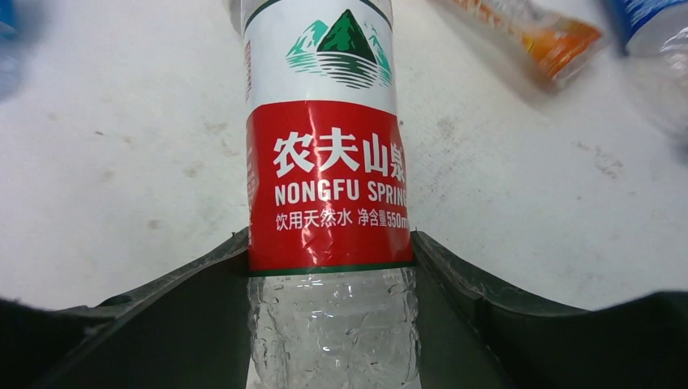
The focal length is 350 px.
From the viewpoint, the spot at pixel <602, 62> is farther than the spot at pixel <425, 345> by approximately 171mm.
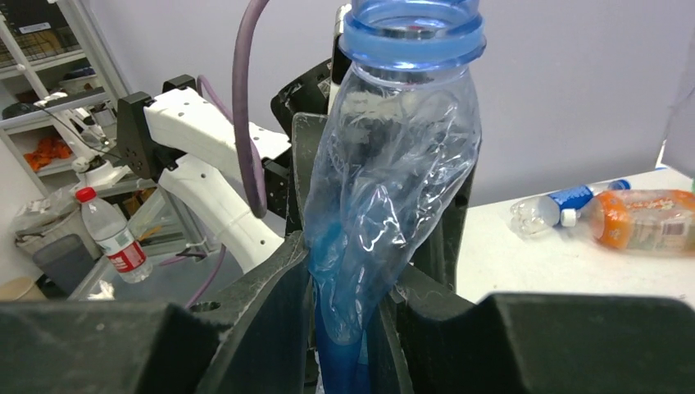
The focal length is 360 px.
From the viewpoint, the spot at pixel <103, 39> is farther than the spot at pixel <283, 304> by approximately 507mm.
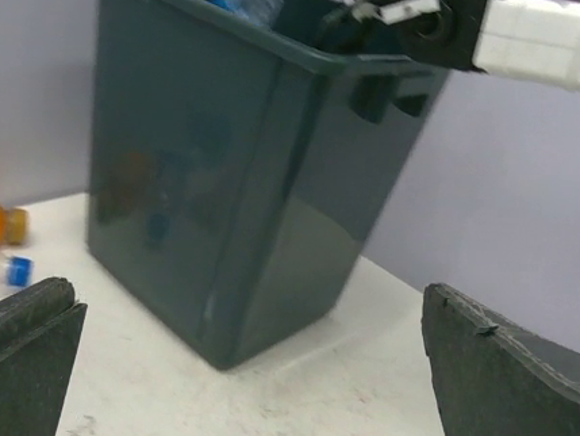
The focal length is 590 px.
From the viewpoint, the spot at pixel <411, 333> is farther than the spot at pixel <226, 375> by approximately 158mm.
